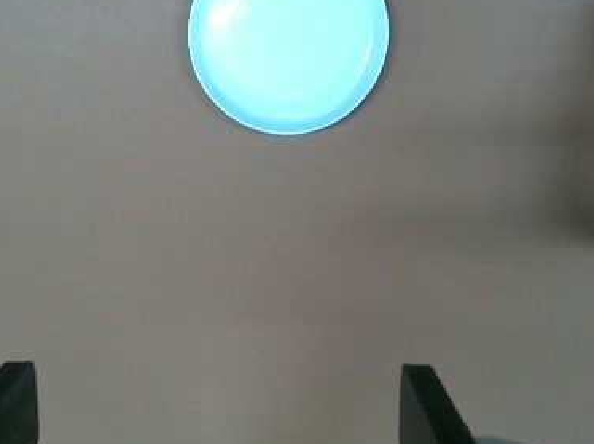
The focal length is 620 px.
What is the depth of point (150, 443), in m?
0.68
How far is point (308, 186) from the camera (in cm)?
61.5
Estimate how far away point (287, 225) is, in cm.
62.4
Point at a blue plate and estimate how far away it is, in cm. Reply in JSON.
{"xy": [289, 23], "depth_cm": 57.9}
